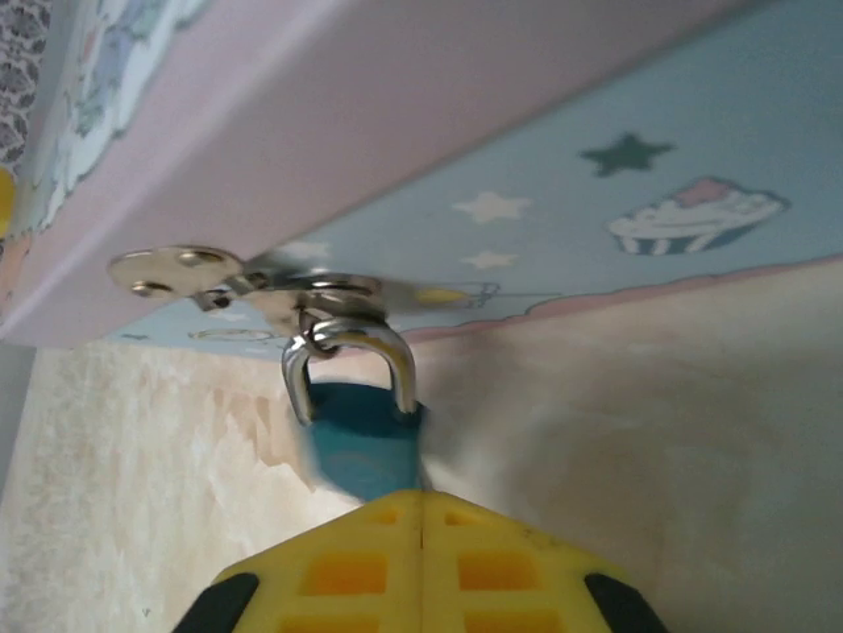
find the forward offset of the metal hasp at column 337, row 332 from the fingertips along the tool axis
=> 0.006 meters.
Is the metal hasp at column 337, row 332 on the gripper's right or left side?
=> Left.
Along the approach direction, how far must the gripper still advance to reach the padlock?
=> 0.015 meters.
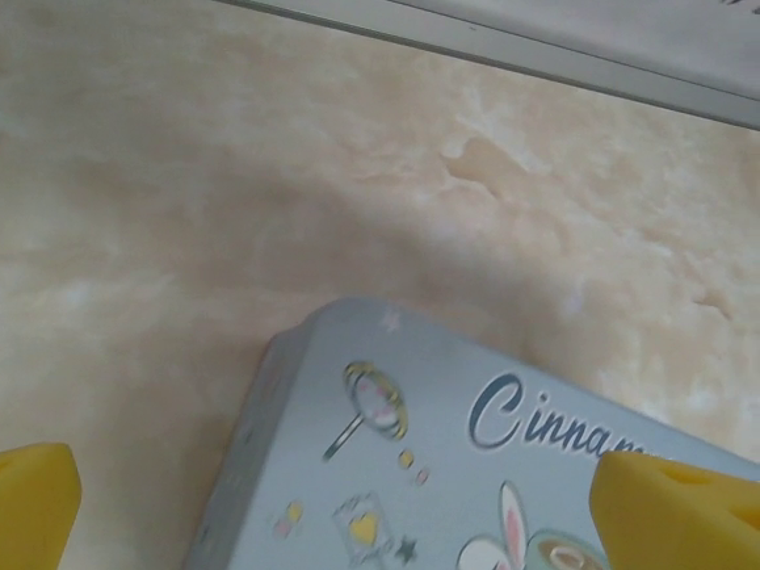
find the forward offset of the pastel-blue cartoon tin box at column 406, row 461 from the fingertips along the tool axis
=> 0.028 meters.
Is the pastel-blue cartoon tin box on the gripper's right or left side?
=> Right.
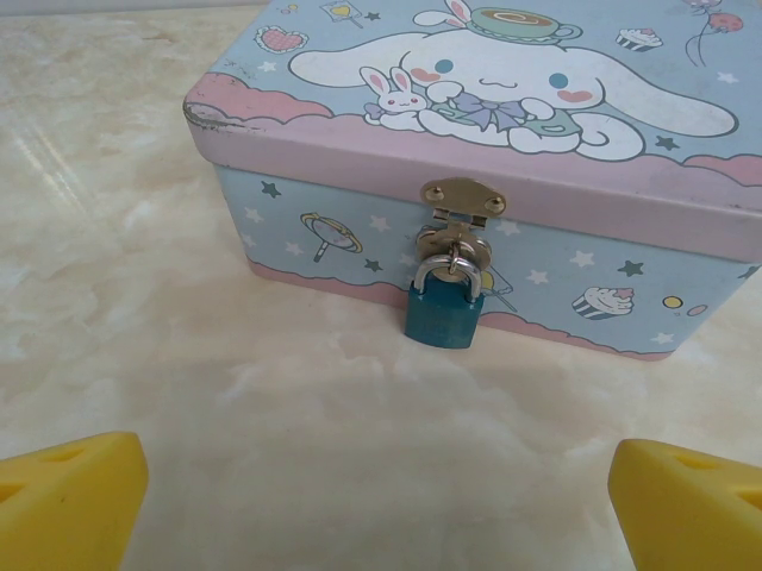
find the forward offset of the padlock at column 443, row 308 from the fingertips along the tool axis
=> 0.067 meters.
Is the padlock at column 443, row 308 on the gripper's right or left side?
=> Right.
